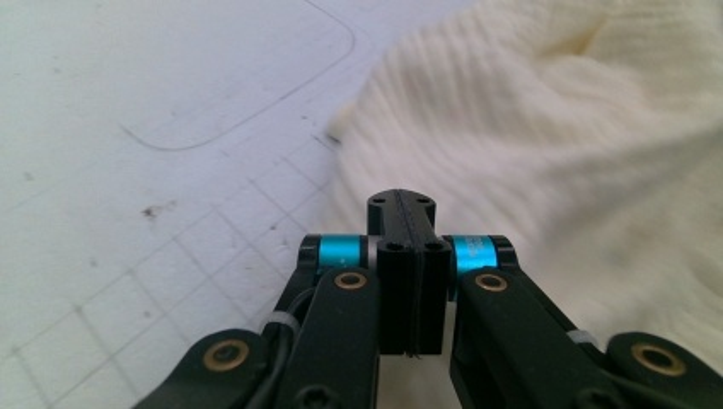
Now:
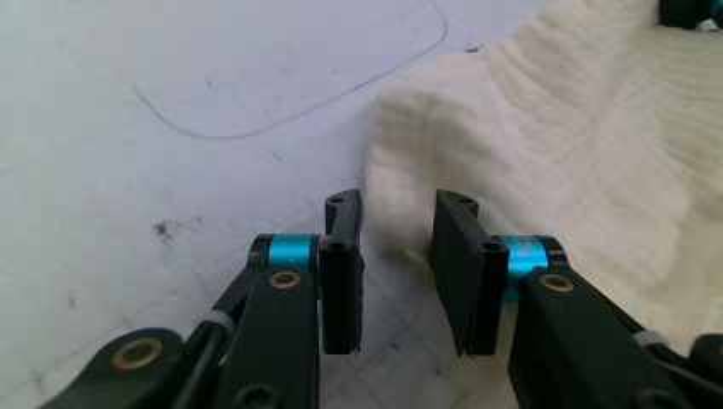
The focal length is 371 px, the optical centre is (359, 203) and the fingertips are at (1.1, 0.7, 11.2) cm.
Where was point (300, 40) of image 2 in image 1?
[238, 71]
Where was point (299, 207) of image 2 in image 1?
[244, 184]
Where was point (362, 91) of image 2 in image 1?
[288, 99]
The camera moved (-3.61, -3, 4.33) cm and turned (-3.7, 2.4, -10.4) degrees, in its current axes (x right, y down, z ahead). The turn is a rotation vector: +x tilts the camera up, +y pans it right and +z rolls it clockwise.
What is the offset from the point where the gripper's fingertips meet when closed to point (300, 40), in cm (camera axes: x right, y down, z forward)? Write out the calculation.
In image 1: (238, 71)
Lens distortion: small
With the camera's turn undone = (238, 71) rotated by (3.7, -2.4, 10.4) degrees = (246, 19)
Parallax in x = 246 - 300 = -54 px
Pixels from centre = 246 - 359 = -113 px
Depth = (focal length * move right - pixels from centre * move ahead) / parallax = (371 * (-3.61) - (-113) * 4.33) / (-54) = (-1339.31 - (-489.29)) / (-54) = -850.02 / (-54) = 15.7 cm
Right of the camera = (x - centre x) * depth / focal length = (300 - 359) * 15.7 / 371 = -2.5 cm
Down from the camera = (y - centre y) * depth / focal length = (40 - 203) * 15.7 / 371 = -6.9 cm
From the fingertips = (right, down, depth) - fingertips = (-2.5, -6.9, 15.7) - (1.1, 0.7, 11.2) = (-3.6, -7.6, 4.5) cm
Between the fingers? no
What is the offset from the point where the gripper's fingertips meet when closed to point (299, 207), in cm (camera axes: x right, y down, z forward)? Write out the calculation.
In image 1: (244, 184)
Lens distortion: small
With the camera's turn undone = (244, 184) rotated by (3.7, -2.4, 10.4) degrees = (234, 137)
Parallax in y = 137 - 207 = -70 px
Pixels from centre = 137 - 203 = -66 px
Depth = (focal length * move down - pixels from centre * move ahead) / parallax = (371 * (-3) - (-66) * 4.33) / (-70) = (-1113 - (-285.78)) / (-70) = -827.22 / (-70) = 11.8 cm
Right of the camera = (x - centre x) * depth / focal length = (299 - 359) * 11.8 / 371 = -1.9 cm
Down from the camera = (y - centre y) * depth / focal length = (207 - 203) * 11.8 / 371 = 0.1 cm
From the fingertips = (right, down, depth) - fingertips = (-1.9, 0.1, 11.8) - (1.1, 0.7, 11.2) = (-3.0, -0.6, 0.6) cm
Between the fingers? maybe
